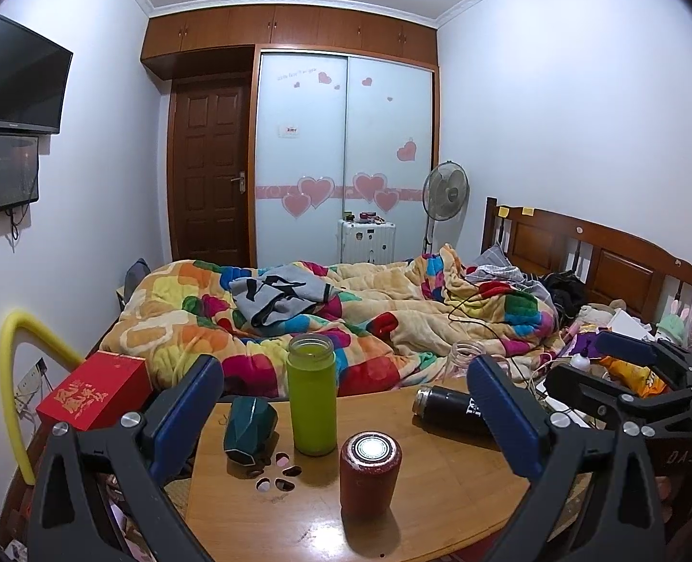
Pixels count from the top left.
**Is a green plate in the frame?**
no

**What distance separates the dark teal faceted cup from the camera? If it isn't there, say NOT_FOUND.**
0.350 m

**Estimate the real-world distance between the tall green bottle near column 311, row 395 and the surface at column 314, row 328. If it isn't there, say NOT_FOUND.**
0.509 m

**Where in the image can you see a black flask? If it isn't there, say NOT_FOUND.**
column 456, row 412

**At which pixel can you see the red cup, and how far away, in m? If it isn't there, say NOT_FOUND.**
column 370, row 477, 0.229 m

